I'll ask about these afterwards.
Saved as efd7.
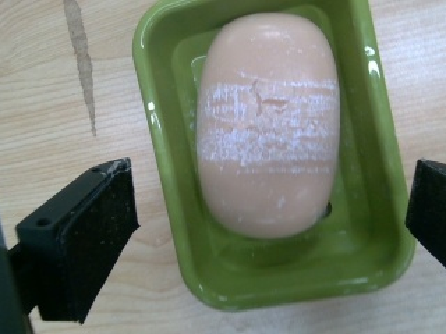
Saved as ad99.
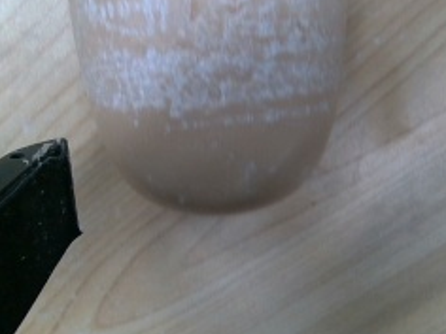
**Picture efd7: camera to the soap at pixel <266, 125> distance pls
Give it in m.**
0.112

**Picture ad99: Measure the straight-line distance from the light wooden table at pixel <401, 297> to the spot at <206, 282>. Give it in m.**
0.064

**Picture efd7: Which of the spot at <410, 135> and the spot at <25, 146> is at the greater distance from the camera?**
spot at <25, 146>

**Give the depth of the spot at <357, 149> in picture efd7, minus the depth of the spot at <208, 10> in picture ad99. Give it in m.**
0.056

